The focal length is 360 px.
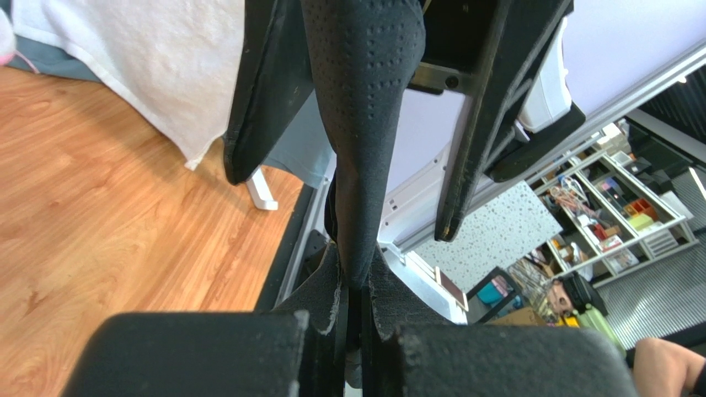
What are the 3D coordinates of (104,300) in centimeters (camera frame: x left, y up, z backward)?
(26.2, -10.1, -36.6)

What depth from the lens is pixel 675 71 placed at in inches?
27.14

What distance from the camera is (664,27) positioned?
0.68m

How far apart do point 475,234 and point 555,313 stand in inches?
77.52

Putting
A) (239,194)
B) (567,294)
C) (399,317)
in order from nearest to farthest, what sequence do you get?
(399,317), (239,194), (567,294)

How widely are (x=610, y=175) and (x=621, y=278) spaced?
4.303 feet

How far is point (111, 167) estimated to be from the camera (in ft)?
1.51

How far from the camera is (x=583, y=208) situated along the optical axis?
431.8 cm

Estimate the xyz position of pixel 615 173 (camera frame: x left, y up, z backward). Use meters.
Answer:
(-3.167, 0.351, -4.355)

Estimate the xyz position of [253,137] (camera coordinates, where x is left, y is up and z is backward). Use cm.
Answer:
(3.2, 2.0, -11.1)

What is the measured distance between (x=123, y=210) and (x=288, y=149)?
23.2cm

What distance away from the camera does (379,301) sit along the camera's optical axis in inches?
3.28

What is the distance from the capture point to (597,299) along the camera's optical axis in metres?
3.79

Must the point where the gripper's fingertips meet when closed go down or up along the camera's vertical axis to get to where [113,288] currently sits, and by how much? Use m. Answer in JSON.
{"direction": "down", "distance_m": 0.074}

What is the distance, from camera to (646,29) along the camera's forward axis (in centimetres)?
68.1

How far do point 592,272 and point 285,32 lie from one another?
489.5 cm

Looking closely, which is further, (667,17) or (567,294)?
(567,294)

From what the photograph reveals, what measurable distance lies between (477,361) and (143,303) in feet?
1.48

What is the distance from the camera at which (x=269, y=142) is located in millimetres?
123

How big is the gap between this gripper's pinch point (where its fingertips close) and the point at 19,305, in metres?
0.35

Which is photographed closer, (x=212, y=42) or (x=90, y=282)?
(x=90, y=282)

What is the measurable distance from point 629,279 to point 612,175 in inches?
52.57

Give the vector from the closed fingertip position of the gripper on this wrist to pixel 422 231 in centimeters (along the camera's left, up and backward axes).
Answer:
(-17.1, -5.9, -80.4)

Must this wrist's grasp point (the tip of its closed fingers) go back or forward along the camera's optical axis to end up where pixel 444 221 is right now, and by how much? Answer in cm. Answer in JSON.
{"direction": "back", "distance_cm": 4.2}

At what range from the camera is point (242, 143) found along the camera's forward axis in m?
0.11

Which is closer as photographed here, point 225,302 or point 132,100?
point 225,302

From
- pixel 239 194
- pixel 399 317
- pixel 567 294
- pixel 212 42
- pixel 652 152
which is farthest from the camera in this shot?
pixel 652 152
